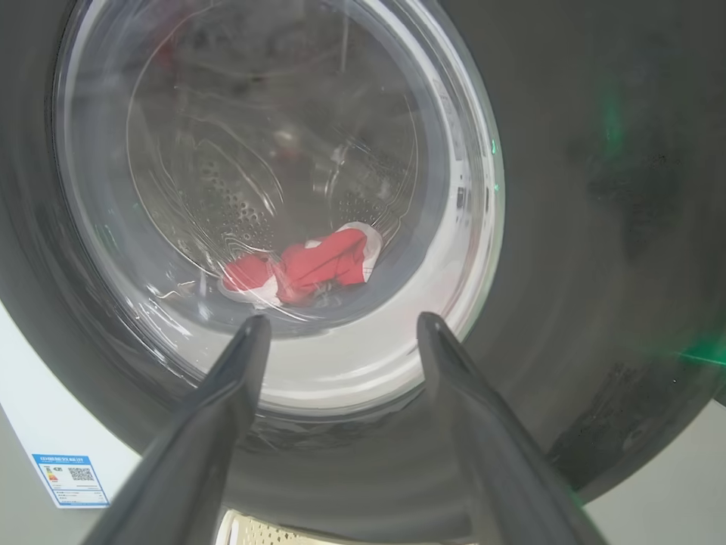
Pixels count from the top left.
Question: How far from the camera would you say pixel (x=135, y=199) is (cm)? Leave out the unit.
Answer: 33

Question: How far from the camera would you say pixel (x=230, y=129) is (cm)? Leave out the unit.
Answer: 34

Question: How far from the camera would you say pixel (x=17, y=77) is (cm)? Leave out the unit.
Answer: 23

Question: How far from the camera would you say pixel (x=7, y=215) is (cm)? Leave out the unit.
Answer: 25

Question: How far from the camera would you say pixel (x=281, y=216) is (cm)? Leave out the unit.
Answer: 39

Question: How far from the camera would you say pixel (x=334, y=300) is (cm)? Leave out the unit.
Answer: 40

